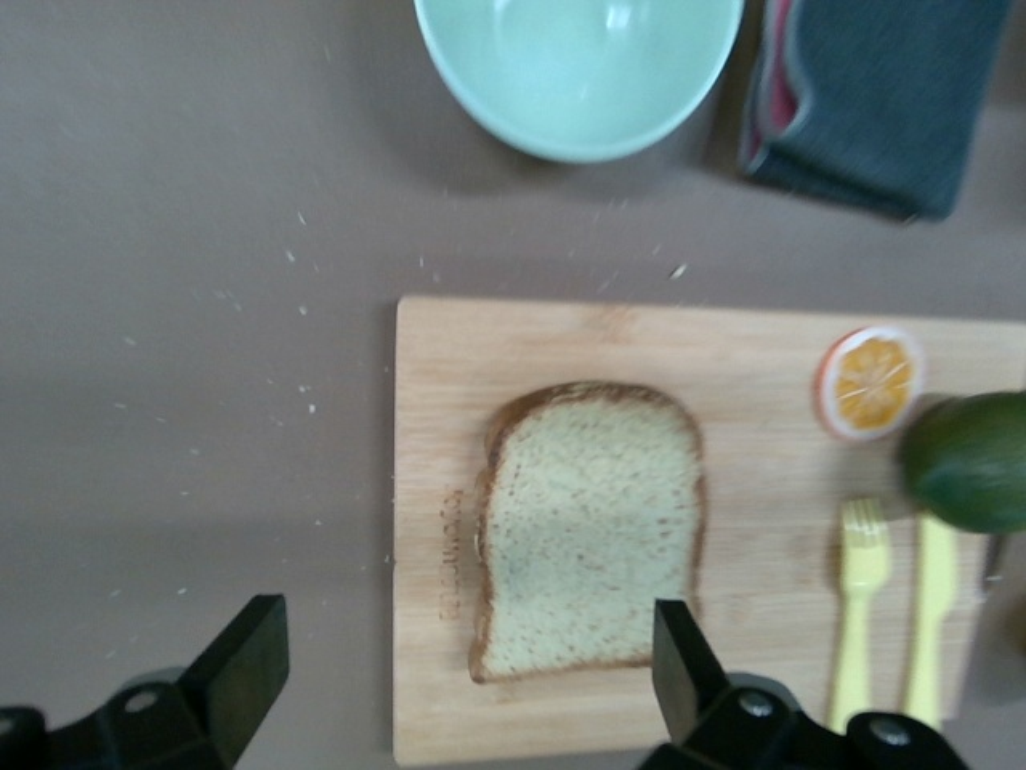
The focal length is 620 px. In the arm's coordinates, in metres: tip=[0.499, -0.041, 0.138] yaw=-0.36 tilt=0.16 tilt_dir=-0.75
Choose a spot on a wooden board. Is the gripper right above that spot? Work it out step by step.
Wooden board: at (754, 361)
Going straight down, the gripper lands at: (449, 469)
Offset right in the image ≈ 0.148 m
Offset up in the image ≈ 0.047 m
Image right, in the arm's axes = (cos(yaw), sin(yaw)) = (cos(-0.36), sin(-0.36)) = (0.936, -0.352)
Image up, in the arm's axes = (-sin(yaw), cos(yaw)) = (0.352, 0.936)
Move = offset right × image right + offset up × image up = 0.148 × (0.936, -0.352) + 0.047 × (0.352, 0.936) = (0.155, -0.008) m
Target = tip + move = (0.499, -0.041) + (0.155, -0.008) = (0.654, -0.049) m
Distance to move = √(0.155² + (-0.008)²) = 0.155 m
Lined up (within 0.02 m)? 0.155 ≥ 0.02, so no
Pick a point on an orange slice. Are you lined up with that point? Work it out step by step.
Orange slice: at (869, 384)
Going straight down, the gripper lands at: (449, 469)
Offset right in the image ≈ 0.208 m
Offset up in the image ≈ 0.035 m
Image right, in the arm's axes = (cos(yaw), sin(yaw)) = (cos(-0.36), sin(-0.36)) = (0.936, -0.352)
Image up, in the arm's axes = (-sin(yaw), cos(yaw)) = (0.352, 0.936)
Move = offset right × image right + offset up × image up = 0.208 × (0.936, -0.352) + 0.035 × (0.352, 0.936) = (0.207, -0.040) m
Target = tip + move = (0.499, -0.041) + (0.207, -0.040) = (0.706, -0.081) m
Distance to move = √(0.207² + (-0.040)²) = 0.211 m
Lined up (within 0.02 m)? 0.211 ≥ 0.02, so no
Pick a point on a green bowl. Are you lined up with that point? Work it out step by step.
Green bowl: at (577, 66)
Going straight down, the gripper lands at: (449, 469)
Offset right in the image ≈ 0.057 m
Offset up in the image ≈ 0.174 m
Image right, in the arm's axes = (cos(yaw), sin(yaw)) = (cos(-0.36), sin(-0.36)) = (0.936, -0.352)
Image up, in the arm's axes = (-sin(yaw), cos(yaw)) = (0.352, 0.936)
Move = offset right × image right + offset up × image up = 0.057 × (0.936, -0.352) + 0.174 × (0.352, 0.936) = (0.115, 0.143) m
Target = tip + move = (0.499, -0.041) + (0.115, 0.143) = (0.614, 0.102) m
Distance to move = √(0.115² + 0.143²) = 0.184 m
Lined up (within 0.02 m)? 0.184 ≥ 0.02, so no
